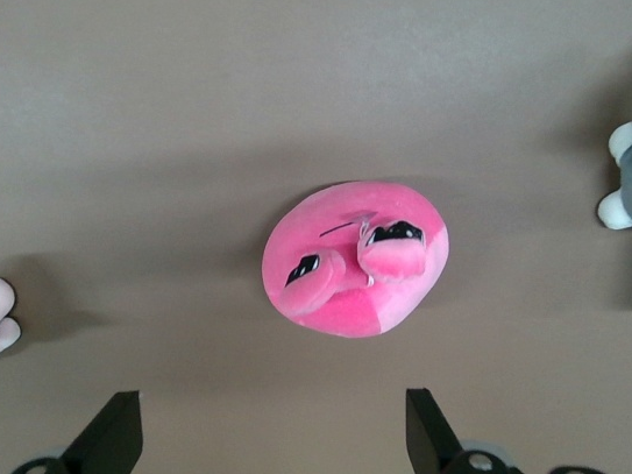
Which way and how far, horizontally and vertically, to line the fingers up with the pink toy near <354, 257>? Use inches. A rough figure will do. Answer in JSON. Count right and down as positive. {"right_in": 2, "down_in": -1}
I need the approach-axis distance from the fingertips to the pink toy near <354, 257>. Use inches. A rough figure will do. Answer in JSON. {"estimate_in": 8}
